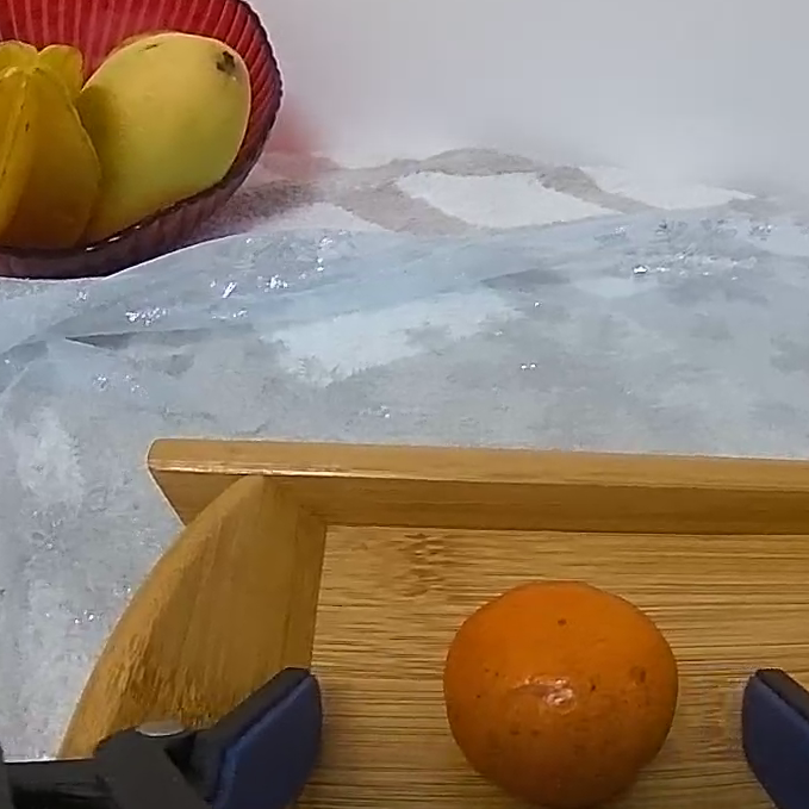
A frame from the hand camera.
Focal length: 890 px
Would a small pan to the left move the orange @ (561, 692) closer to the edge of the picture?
Yes.
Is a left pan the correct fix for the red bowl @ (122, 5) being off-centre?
Yes.
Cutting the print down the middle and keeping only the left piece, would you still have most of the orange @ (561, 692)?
No.
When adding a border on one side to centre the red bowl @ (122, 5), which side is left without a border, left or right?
Right.
